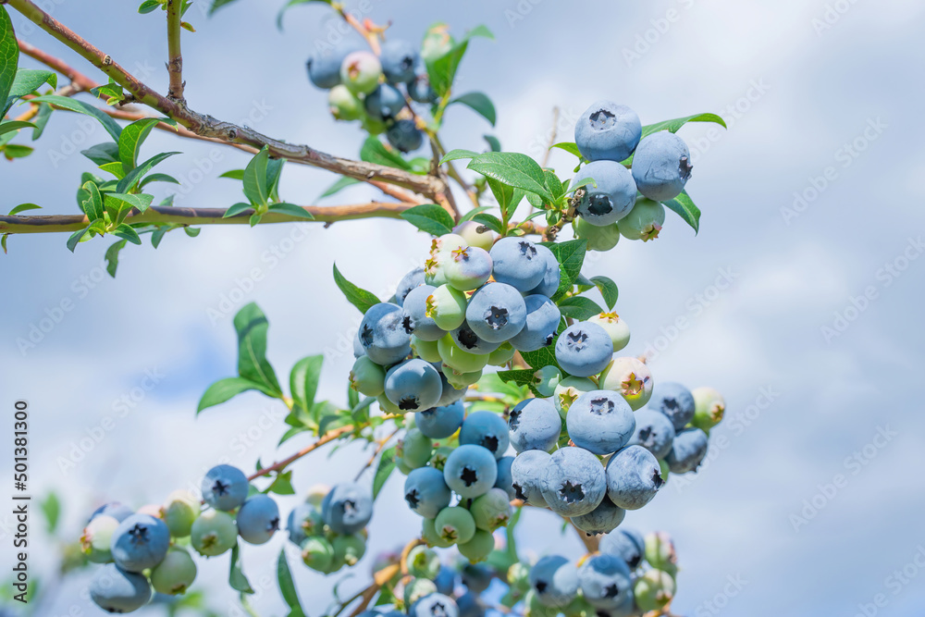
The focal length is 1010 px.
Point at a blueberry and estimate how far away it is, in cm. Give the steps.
Pixel: (600, 422)
Endpoints: (566, 415), (635, 429)
Span in the image = √((635 - 566)² + (429 - 415)²) = 70 px
Physical span ≈ 1.5 cm
Depth = focal length × physical span / span in the image = 1010 × 1.5 / 70 = 21.6 cm
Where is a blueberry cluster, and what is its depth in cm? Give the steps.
Pixel: (625, 177)
Endpoints: (612, 247), (627, 108)
Span in the image = √((627 - 612)² + (247 - 108)²) = 140 px
Physical span ≈ 3.2 cm
Depth = focal length × physical span / span in the image = 1010 × 3.2 / 140 = 23.1 cm
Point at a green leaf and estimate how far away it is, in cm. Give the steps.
Pixel: (83, 110)
Endpoints: (36, 96), (121, 129)
Span in the image = √((121 - 36)² + (129 - 96)²) = 91 px
Physical span ≈ 2.4 cm
Depth = focal length × physical span / span in the image = 1010 × 2.4 / 91 = 26.6 cm
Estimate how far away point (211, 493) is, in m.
0.30
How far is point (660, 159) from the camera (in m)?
0.23
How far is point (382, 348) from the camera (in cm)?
23.8
